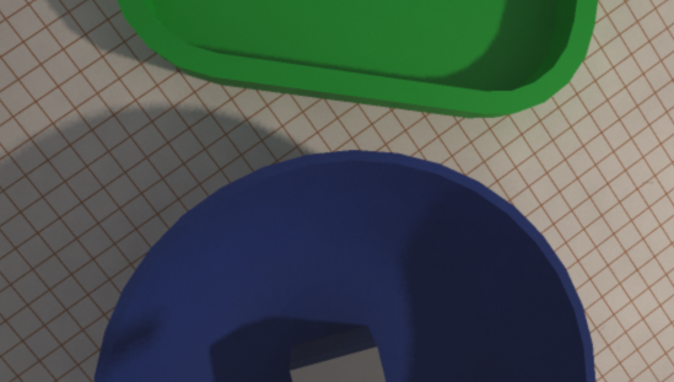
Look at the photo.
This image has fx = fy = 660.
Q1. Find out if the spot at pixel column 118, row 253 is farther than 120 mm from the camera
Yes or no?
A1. yes

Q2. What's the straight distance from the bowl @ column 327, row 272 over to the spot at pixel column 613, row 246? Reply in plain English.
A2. The straight-line distance between the bowl @ column 327, row 272 and the spot at pixel column 613, row 246 is 108 mm.

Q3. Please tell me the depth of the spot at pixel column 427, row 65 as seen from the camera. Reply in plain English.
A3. Seen from the camera, the spot at pixel column 427, row 65 lies at a depth of 231 mm.

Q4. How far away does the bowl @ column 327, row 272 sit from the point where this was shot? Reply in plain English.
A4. Relative to the camera, the bowl @ column 327, row 272 sits at a depth of 230 mm.

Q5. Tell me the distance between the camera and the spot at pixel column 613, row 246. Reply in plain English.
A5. The spot at pixel column 613, row 246 appears at a camera distance of 241 mm.

